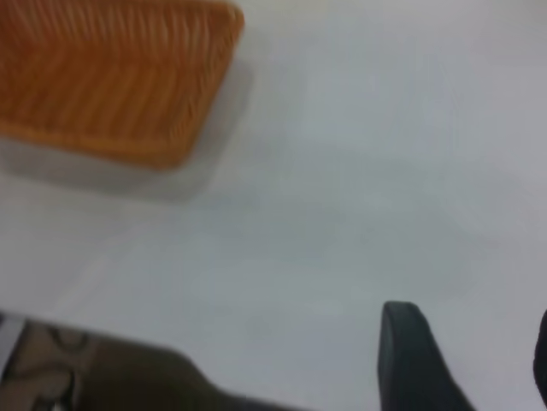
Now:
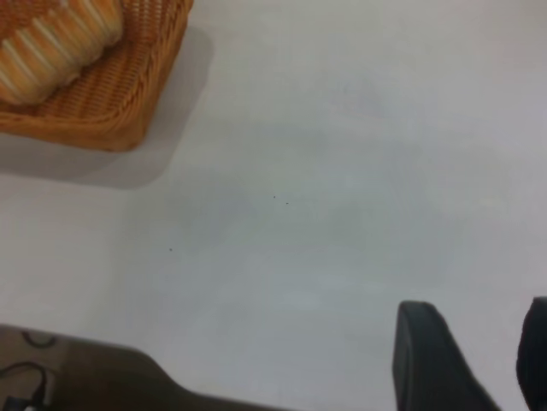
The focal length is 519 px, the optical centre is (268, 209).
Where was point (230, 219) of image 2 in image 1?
[263, 237]
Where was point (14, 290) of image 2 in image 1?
[65, 292]
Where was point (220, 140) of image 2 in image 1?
[258, 163]
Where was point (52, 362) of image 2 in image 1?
[81, 365]
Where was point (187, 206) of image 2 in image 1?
[224, 223]
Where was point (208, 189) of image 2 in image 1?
[245, 208]
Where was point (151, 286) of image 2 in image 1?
[189, 295]
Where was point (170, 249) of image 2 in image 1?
[207, 262]
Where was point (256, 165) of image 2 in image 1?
[290, 188]
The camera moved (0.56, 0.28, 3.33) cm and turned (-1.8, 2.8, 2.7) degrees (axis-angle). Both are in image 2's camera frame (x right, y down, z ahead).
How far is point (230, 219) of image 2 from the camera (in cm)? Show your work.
Match in image 1: (263, 237)
Lens distortion: small
Without the rotation = (263, 237) rotated by (1.8, -2.8, -2.7) degrees = (239, 222)
Shift in x = 239 - 230 = 9 px, too small to triangulate
Depth: about 45.4 cm
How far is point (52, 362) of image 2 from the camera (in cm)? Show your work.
Match in image 1: (81, 365)
Lens distortion: small
Without the rotation = (81, 365) rotated by (1.8, -2.8, -2.7) degrees = (61, 359)
Shift in x = 61 - 52 = 9 px, too small to triangulate
Depth: about 129.2 cm
